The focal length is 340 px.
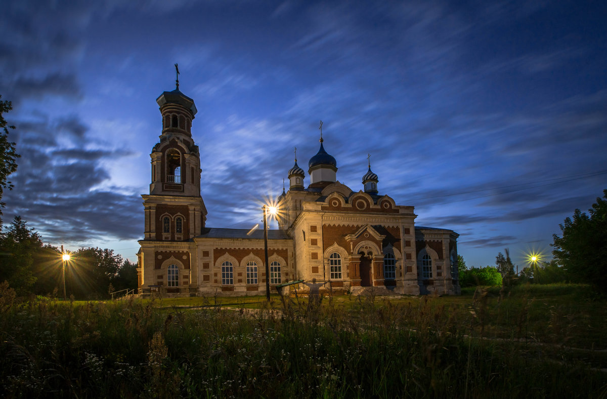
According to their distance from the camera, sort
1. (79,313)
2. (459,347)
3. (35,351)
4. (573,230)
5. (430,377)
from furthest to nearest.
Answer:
(573,230), (79,313), (459,347), (35,351), (430,377)

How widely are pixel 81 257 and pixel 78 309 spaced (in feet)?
168

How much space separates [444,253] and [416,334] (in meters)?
28.1

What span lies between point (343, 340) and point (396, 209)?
81.7 ft

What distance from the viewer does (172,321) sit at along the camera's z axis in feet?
17.7

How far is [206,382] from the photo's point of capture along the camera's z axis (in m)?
3.56

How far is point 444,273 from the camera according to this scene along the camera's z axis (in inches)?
1197

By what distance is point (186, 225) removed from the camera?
29359mm

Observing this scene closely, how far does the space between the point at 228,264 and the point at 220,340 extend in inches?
1013

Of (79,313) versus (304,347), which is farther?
(79,313)

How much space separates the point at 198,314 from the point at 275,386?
4.10 meters

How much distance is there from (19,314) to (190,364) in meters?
3.79

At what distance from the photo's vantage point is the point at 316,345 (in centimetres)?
442

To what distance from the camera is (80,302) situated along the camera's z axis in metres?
12.4

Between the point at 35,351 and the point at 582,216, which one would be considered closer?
the point at 35,351

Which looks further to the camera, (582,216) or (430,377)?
(582,216)

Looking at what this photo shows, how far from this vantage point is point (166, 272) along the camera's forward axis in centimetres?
2777

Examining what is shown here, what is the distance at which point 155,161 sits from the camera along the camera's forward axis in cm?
2978

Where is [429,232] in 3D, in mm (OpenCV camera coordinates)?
(11222, 2901, 30656)

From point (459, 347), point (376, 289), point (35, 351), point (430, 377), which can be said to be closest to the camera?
point (430, 377)

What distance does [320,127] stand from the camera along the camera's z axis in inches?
1435

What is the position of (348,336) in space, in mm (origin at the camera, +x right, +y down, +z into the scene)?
(624, 1914, 4805)

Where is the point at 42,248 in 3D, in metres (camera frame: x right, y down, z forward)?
(-32.92, 6.15, 43.44)
